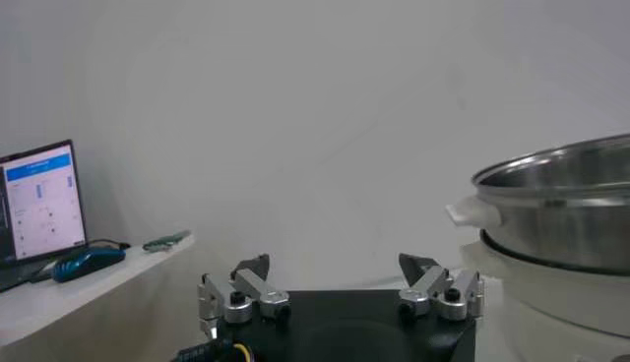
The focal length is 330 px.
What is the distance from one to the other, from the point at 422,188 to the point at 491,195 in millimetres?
332

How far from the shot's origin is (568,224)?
0.901ft

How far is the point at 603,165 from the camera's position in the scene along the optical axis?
44.3 cm

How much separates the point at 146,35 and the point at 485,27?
733 millimetres

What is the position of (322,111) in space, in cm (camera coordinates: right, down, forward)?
(1.5, -15.9, 69.4)

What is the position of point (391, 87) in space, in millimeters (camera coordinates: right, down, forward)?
(156, -203, 664)

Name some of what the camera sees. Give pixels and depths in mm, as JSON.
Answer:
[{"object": "monitor", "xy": [39, 198], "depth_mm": 728}, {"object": "steamer", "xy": [561, 212], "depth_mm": 276}]

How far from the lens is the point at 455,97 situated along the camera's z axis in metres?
0.645

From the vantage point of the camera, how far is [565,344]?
302 mm

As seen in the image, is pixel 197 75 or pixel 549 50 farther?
pixel 197 75

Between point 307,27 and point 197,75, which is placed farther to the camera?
point 197,75

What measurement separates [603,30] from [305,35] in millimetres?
555

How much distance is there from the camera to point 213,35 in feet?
2.358

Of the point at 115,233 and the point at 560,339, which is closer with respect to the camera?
the point at 560,339

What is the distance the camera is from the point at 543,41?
1.990 feet

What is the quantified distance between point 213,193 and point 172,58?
32.2cm

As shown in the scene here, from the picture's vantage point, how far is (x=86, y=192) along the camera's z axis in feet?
2.675

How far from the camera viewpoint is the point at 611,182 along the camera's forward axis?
1.445 ft
